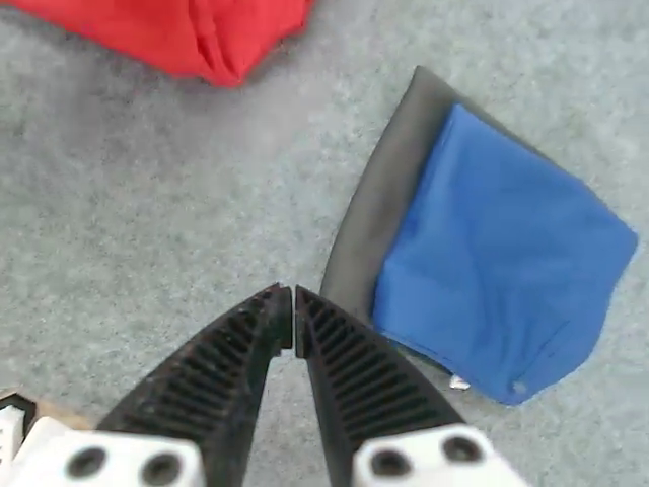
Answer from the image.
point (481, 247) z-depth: 11 in.
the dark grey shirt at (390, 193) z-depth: 11 in.
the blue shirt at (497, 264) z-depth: 11 in.
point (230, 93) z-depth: 10 in.
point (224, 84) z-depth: 9 in.
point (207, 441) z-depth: 3 in.
